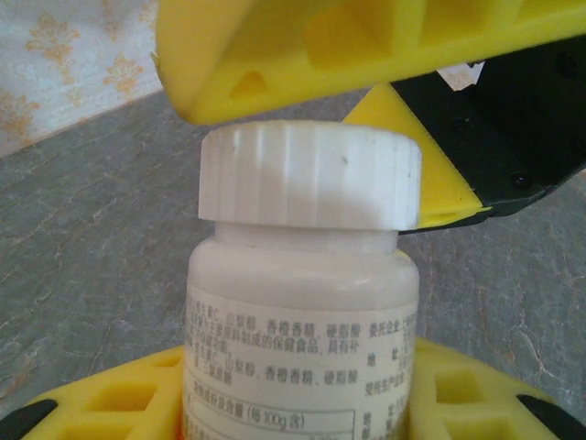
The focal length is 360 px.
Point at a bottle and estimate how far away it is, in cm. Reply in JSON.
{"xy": [304, 289], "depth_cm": 5.7}
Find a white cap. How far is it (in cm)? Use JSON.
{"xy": [276, 173], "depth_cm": 5.9}
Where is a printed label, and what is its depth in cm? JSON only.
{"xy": [276, 373], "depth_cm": 5.7}
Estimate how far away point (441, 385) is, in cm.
7.4
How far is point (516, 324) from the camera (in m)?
0.325
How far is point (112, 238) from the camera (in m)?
0.341
